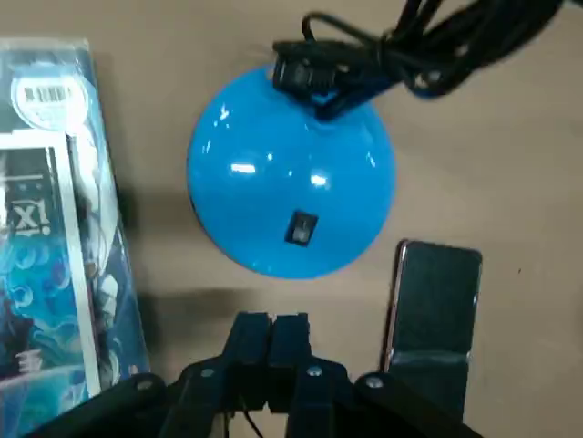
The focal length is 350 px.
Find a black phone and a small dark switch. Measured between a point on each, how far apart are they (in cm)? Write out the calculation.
Black phone: pixel (433, 301), depth: about 26.1 cm
Small dark switch: pixel (299, 226), depth: about 19.9 cm
Gap in the image plane: about 11.5 cm
Depth gap = 26.1 - 19.9 = 6.2 cm
Distance = sqrt(gap in the image plane^2 + depth gap^2) = sqrt(11.5^2 + 6.2^2) = 13.1 cm
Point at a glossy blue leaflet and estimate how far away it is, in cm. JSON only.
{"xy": [46, 228], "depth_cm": 18.0}
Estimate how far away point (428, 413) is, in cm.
8.5
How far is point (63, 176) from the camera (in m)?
0.182
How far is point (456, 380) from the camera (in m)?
0.268
